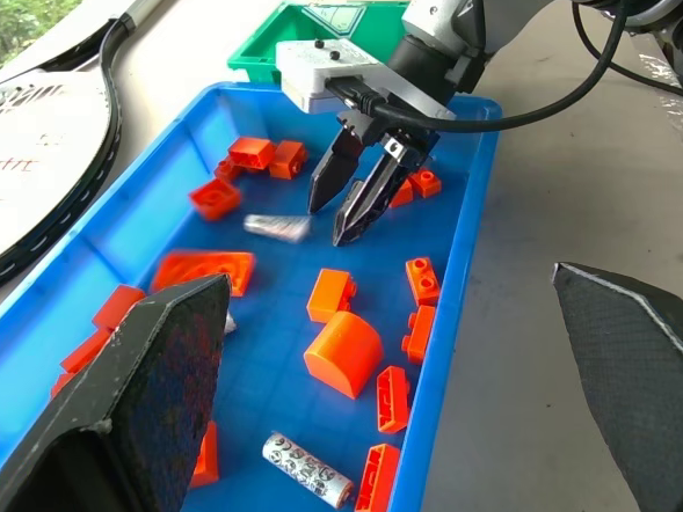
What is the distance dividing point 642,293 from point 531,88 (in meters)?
0.366

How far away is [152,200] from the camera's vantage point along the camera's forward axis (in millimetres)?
309

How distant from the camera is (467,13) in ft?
0.754

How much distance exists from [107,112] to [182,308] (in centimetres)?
44.7

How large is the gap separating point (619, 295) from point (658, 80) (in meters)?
0.395

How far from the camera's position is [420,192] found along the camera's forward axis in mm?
314

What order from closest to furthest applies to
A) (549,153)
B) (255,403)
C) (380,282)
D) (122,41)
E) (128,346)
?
1. (128,346)
2. (255,403)
3. (380,282)
4. (549,153)
5. (122,41)

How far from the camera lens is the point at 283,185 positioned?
0.346 m

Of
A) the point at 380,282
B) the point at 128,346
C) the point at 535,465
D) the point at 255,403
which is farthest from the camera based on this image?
the point at 380,282

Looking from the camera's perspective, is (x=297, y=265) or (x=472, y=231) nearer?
(x=472, y=231)

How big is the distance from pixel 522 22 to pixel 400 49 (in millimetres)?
66

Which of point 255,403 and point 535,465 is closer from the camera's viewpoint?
point 535,465

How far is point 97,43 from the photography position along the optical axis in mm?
541

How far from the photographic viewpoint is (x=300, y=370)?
0.249 meters

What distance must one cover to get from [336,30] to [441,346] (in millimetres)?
325

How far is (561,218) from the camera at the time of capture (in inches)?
11.48

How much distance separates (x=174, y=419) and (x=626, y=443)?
73 millimetres

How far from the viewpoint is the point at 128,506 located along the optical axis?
61mm

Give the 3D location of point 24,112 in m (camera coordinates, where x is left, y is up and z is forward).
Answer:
(0.329, 0.149, 0.478)

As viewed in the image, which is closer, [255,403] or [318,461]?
[318,461]

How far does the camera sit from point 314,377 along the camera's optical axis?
0.244 meters

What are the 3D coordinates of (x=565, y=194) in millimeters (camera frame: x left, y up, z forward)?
(-152, 42, 305)

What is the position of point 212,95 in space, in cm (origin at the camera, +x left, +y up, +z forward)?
(9.6, 12.1, 34.5)
